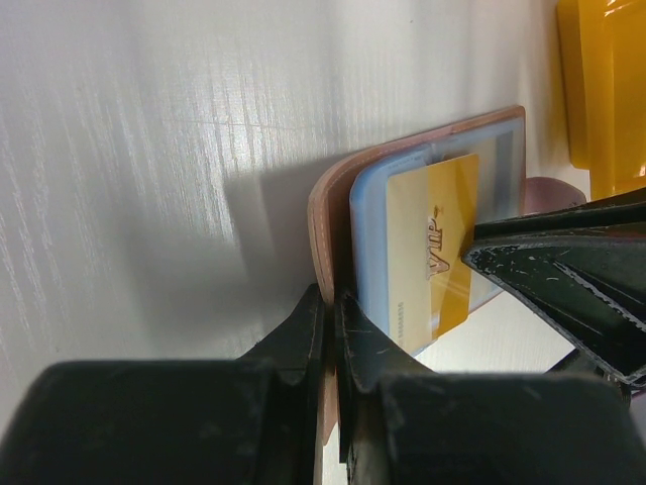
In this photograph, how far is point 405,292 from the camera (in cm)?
16.2

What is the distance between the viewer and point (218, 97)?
0.111 meters

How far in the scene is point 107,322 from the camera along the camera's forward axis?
0.355 ft

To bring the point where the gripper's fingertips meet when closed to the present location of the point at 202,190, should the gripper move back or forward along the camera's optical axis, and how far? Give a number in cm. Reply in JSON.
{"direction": "back", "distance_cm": 3.5}

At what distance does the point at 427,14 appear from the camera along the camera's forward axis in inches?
5.82

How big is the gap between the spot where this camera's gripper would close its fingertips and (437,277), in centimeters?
5.4

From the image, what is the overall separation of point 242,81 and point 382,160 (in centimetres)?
5.6

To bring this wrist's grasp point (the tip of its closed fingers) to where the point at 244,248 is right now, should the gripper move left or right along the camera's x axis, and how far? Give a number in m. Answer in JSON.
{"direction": "left", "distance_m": 0.028}

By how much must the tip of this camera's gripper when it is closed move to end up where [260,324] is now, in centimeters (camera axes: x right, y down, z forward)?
(-2.5, 1.0, -1.0)

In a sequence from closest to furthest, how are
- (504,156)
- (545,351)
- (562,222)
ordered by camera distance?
(562,222) < (504,156) < (545,351)

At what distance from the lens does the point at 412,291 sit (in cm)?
16.4

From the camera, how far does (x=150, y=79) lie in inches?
3.91

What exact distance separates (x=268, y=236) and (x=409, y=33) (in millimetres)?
92

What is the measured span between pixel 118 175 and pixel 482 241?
14.5 cm

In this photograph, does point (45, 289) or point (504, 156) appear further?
point (504, 156)

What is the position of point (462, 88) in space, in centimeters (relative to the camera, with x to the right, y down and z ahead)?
(5.8, -6.7, 17.0)

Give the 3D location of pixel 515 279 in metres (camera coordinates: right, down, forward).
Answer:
(0.082, 0.016, 0.172)

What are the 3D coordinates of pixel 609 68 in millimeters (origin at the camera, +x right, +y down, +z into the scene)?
(129, -81, 180)

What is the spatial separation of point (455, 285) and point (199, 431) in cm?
17.2

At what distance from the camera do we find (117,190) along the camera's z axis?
0.333 feet

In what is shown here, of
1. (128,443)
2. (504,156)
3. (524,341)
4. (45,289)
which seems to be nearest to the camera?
(128,443)

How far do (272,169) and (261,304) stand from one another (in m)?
0.047

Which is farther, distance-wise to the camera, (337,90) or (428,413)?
(337,90)

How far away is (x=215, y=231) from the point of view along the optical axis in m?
0.120

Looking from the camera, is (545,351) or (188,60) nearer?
(188,60)

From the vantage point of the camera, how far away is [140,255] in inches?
4.29
